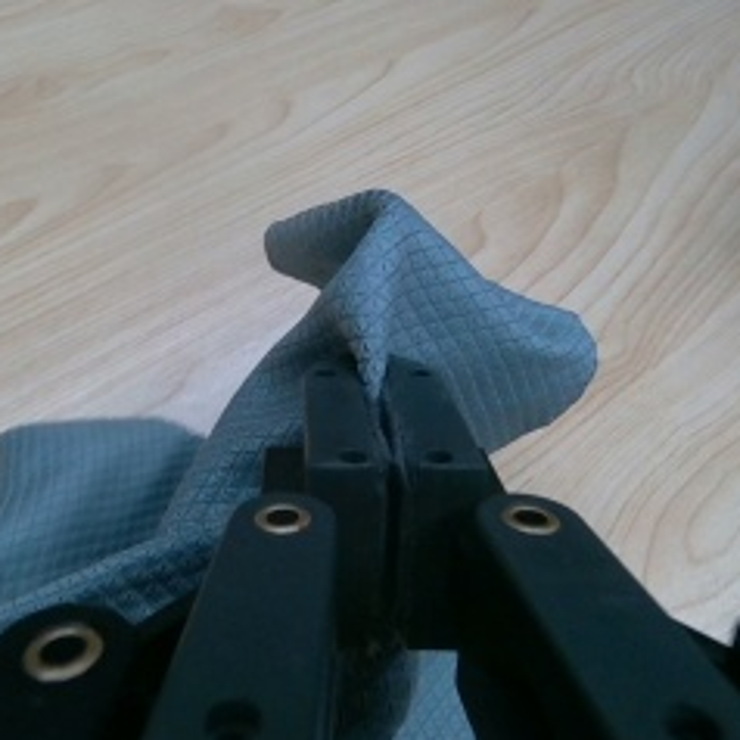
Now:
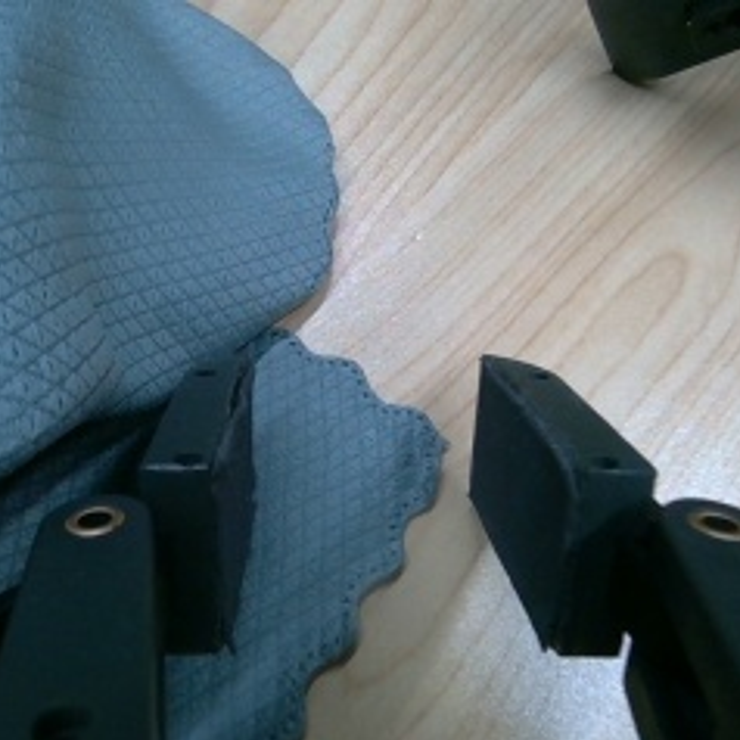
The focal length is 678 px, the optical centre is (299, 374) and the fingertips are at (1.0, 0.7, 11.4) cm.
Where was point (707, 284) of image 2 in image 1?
out of view
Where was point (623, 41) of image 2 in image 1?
out of view
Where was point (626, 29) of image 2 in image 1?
out of view
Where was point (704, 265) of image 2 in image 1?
out of view
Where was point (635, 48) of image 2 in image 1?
out of view
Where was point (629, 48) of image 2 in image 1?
out of view
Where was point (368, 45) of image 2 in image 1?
[656, 236]
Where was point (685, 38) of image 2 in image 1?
out of view
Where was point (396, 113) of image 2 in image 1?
[677, 279]
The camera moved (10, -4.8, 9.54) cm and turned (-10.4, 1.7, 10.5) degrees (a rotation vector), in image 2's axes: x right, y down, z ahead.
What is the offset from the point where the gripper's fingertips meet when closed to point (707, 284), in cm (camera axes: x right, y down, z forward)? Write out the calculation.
In image 1: out of view, so can't triangulate
Estimated depth ≈ 13.3 cm
Right of the camera = (x - centre x) * depth / focal length = (707 - 299) * 13.3 / 678 = 8.0 cm
Down from the camera = (y - centre y) * depth / focal length = (284 - 374) * 13.3 / 678 = -1.8 cm
Offset = (right, down, depth) - fingertips = (8.0, -1.8, 13.3) - (1.0, 0.7, 11.4) = (7.0, -2.5, 1.9) cm
Between the fingers? no
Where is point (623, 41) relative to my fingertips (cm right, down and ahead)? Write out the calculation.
In image 1: out of view, so can't triangulate
Estimated depth ≈ 14.5 cm
Right of the camera = (x - centre x) * depth / focal length = (623 - 299) * 14.5 / 678 = 6.9 cm
Down from the camera = (y - centre y) * depth / focal length = (41 - 374) * 14.5 / 678 = -7.1 cm
Offset = (right, down, depth) - fingertips = (6.9, -7.1, 14.5) - (1.0, 0.7, 11.4) = (5.9, -7.8, 3.1) cm
Between the fingers? no
